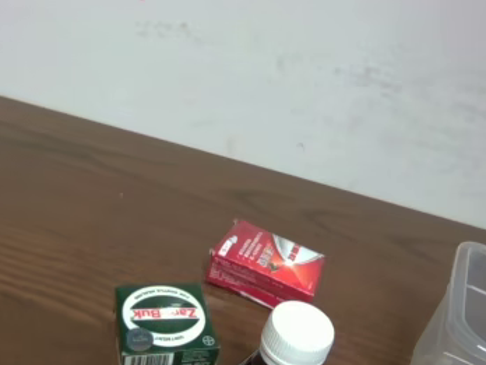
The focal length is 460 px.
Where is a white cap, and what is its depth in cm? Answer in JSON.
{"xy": [299, 332], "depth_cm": 19.5}
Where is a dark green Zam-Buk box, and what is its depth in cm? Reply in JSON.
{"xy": [165, 332], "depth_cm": 29.3}
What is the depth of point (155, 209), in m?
0.463
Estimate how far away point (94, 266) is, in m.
0.369
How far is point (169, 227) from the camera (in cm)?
44.2
